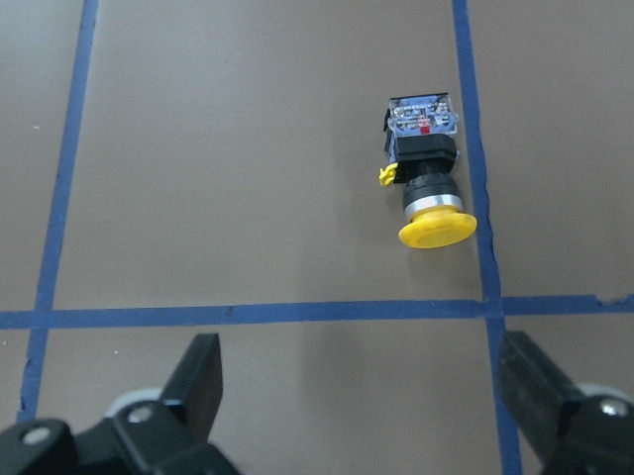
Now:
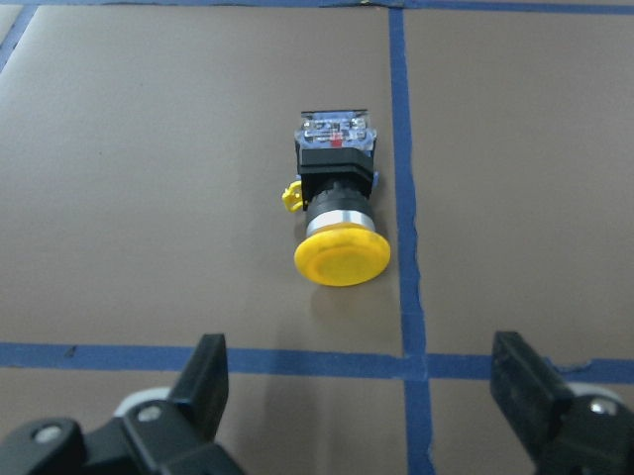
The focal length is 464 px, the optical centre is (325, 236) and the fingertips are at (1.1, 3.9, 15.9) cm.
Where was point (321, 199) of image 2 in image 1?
[418, 184]
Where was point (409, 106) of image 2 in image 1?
[475, 70]
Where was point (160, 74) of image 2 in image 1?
[241, 53]
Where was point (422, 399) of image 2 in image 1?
[500, 332]
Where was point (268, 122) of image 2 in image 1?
[350, 95]
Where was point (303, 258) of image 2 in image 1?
[408, 235]
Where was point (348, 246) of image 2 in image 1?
[447, 227]
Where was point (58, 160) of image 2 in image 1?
[170, 145]
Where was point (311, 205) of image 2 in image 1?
[409, 188]
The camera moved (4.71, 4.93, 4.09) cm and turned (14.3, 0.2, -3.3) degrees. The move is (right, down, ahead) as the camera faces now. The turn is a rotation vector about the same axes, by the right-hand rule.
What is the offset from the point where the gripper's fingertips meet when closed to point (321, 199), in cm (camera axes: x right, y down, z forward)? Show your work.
In image 1: (418, 184)
Lens distortion: small
Corrected for the turn = (418, 184) rotated by (-14.3, -0.2, 3.3) degrees = (416, 306)
Shift in y = 306 − 199 = 107 px
Pixels from centre = 306 − 236 = 70 px
Depth = (focal length × move down − pixels from centre × move ahead) / shift = (464 × 4.93 − 70 × 4.09) / 107 = (2287.52 − 286.3) / 107 = 2001.22 / 107 = 18.7 cm
Right of the camera = (x − centre x) × depth / focal length = (321 − 325) × 18.7 / 464 = -0.2 cm
Down from the camera = (y − centre y) × depth / focal length = (199 − 236) × 18.7 / 464 = -1.5 cm
From the fingertips = (right, down, depth) − fingertips = (-0.2, -1.5, 18.7) − (1.1, 3.9, 15.9) = (-1.3, -5.4, 2.8) cm
Is that point where the fingertips would close? no
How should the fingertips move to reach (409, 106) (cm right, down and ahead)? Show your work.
In image 1: (475, 70)
Lens distortion: small
Corrected for the turn = (475, 70) rotated by (-14.3, -0.2, 3.3) degrees = (471, 201)
Shift in y = 201 − 106 = 95 px
Pixels from centre = 201 − 236 = -35 px
Depth = (focal length × move down − pixels from centre × move ahead) / shift = (464 × 4.93 − (-35) × 4.09) / 95 = (2287.52 − (-143.15)) / 95 = 2430.67 / 95 = 25.6 cm
Right of the camera = (x − centre x) × depth / focal length = (409 − 325) × 25.6 / 464 = 4.6 cm
Down from the camera = (y − centre y) × depth / focal length = (106 − 236) × 25.6 / 464 = -7.2 cm
From the fingertips = (right, down, depth) − fingertips = (4.6, -7.2, 25.6) − (1.1, 3.9, 15.9) = (3.5, -11.1, 9.7) cm
Is that point where the fingertips would close? no
